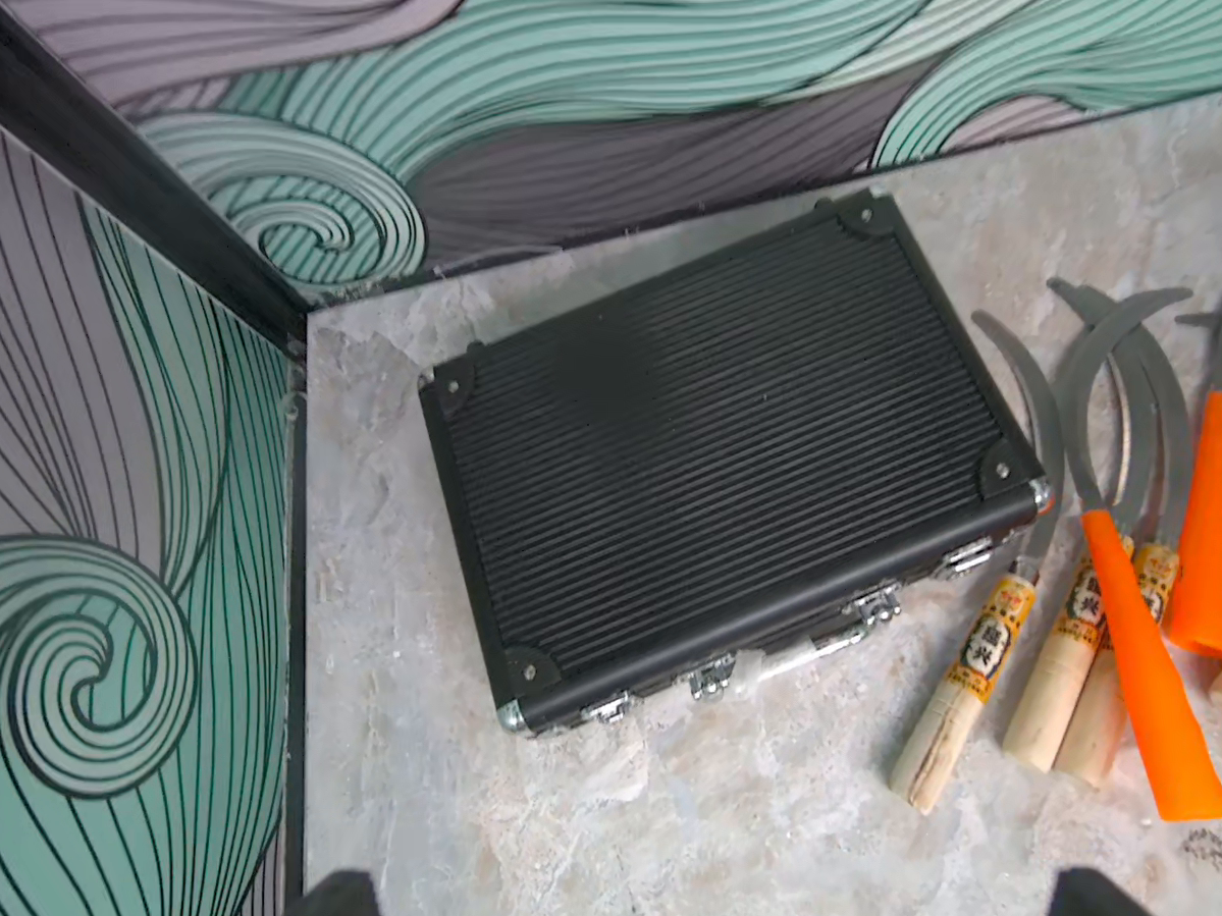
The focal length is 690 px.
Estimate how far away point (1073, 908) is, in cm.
8.8
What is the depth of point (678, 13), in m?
0.390
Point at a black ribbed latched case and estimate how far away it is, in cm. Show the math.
Position in the image: (738, 444)
Edges: (460, 562), (973, 350)
Apparent size = sqrt((973 - 460)^2 + (562 - 350)^2) = 555 px
Physical size: about 29.1 cm
Distance = focal length * physical size / apparent size = 690 * 29.1 / 555 = 36.2 cm
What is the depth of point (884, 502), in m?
0.347
